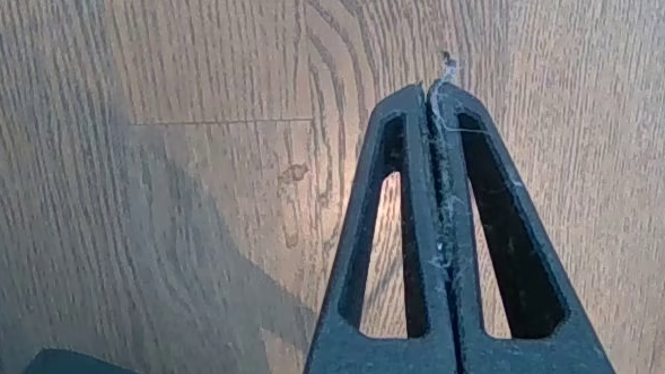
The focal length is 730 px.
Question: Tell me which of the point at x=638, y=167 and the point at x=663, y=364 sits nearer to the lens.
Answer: The point at x=638, y=167.

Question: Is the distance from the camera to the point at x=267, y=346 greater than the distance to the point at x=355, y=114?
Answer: Yes.

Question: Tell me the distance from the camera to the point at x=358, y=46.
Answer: 44.7 centimetres.

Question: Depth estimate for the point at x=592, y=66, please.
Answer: 44.0 centimetres.

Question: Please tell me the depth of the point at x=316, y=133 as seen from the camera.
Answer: 47.7 centimetres.

